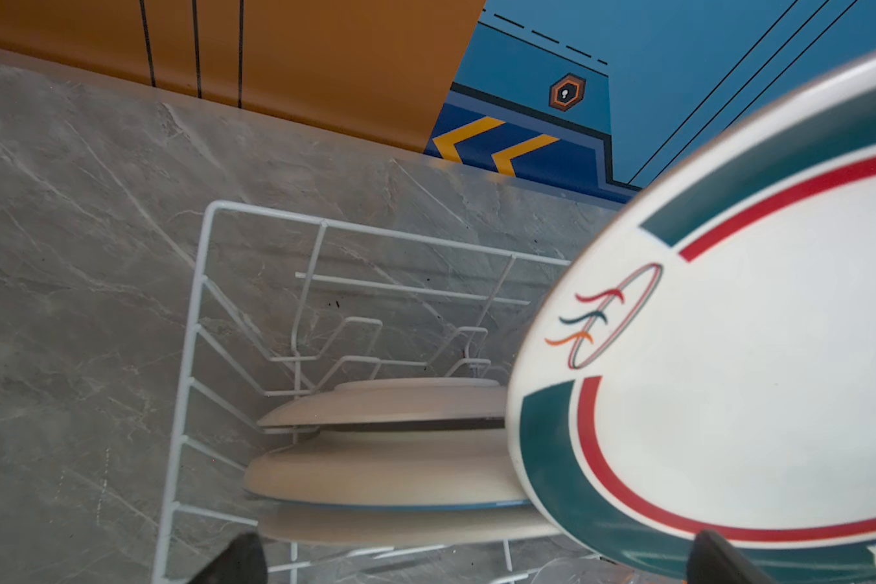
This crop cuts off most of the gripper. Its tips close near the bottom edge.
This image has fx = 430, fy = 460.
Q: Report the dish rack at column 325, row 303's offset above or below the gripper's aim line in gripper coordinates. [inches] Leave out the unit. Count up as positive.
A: -3.0
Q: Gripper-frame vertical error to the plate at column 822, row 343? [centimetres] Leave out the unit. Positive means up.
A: 3.0
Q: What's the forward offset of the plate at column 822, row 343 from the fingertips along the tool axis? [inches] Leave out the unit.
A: 1.3
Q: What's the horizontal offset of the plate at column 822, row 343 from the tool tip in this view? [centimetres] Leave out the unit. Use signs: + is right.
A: 8.9
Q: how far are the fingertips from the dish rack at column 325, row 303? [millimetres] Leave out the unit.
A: 315
